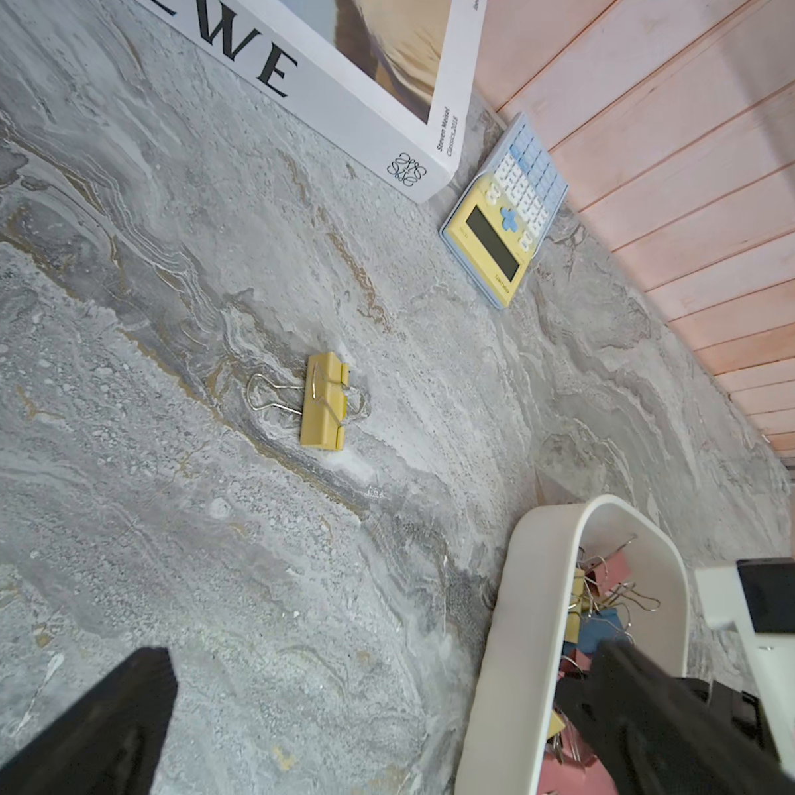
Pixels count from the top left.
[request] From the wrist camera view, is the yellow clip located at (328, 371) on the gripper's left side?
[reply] yes
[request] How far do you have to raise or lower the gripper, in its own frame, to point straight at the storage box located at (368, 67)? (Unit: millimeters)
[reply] 137 millimeters up.
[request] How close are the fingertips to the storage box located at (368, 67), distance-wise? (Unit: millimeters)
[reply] About 291 millimeters.
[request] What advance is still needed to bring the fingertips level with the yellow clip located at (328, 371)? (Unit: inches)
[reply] 6.6 inches.
